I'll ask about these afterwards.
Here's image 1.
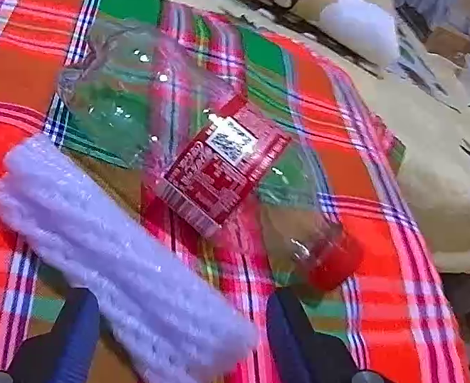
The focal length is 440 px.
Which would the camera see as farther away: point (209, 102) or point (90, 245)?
point (209, 102)
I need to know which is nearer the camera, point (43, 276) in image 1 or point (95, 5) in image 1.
point (43, 276) in image 1
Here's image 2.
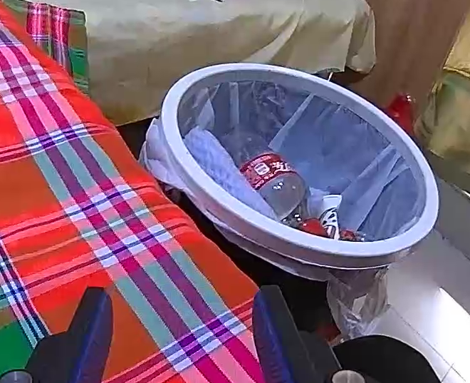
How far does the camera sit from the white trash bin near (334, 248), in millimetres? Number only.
270
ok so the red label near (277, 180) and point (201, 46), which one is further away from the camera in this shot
point (201, 46)
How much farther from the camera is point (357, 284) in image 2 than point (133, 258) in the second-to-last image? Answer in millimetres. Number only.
158
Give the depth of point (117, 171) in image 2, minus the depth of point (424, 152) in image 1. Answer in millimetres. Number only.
-353
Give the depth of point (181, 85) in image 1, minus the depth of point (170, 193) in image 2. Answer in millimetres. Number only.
-120
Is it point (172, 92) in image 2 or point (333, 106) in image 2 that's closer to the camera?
point (172, 92) in image 2
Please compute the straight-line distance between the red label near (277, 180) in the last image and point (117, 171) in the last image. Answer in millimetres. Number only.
155
